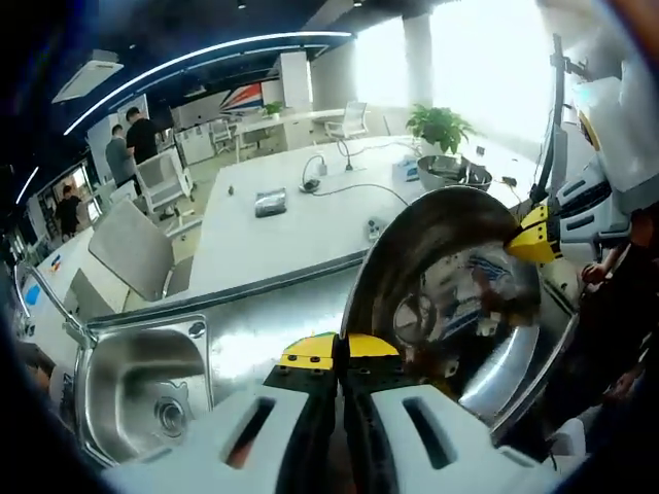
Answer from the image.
how far apart the bowl at x=448, y=300 and pixel x=356, y=134
Use millimeters. Reply in plain English.
It comes to 3119 mm.
Work out how much farther pixel x=356, y=134 lies from the camera than the bowl at x=448, y=300 does. Use millimeters. Reply in plain English.
By about 2728 mm.
distance camera pixel x=326, y=254
Use millimeters. Reply in plain English.
Close to 518 mm.
Pixel x=470, y=224 is it farther from camera than pixel x=262, y=146?
No
Give me the depth of pixel x=473, y=308. Use millimeters. Reply in plain English.
It's 142 mm away.
